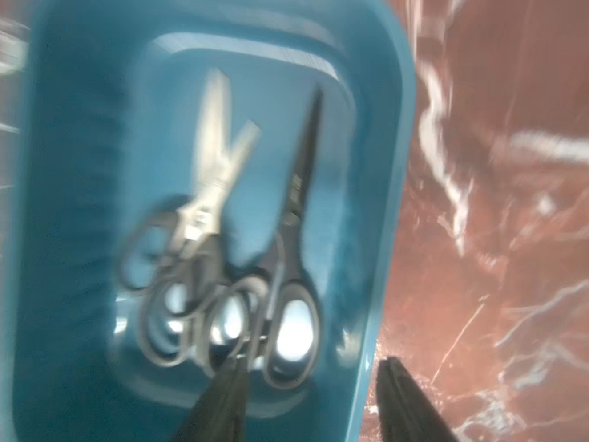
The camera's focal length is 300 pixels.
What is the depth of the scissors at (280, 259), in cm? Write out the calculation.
True size ≈ 15.3 cm
Edges: (252, 365), (321, 112)
Size in the image = √((321 - 252)² + (365 - 112)²) = 262 px
Distance = focal length × true size / size in the image = 300 × 15.3 / 262 = 17.5 cm
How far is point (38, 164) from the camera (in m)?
0.135
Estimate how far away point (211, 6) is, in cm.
15.2
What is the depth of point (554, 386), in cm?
20.3
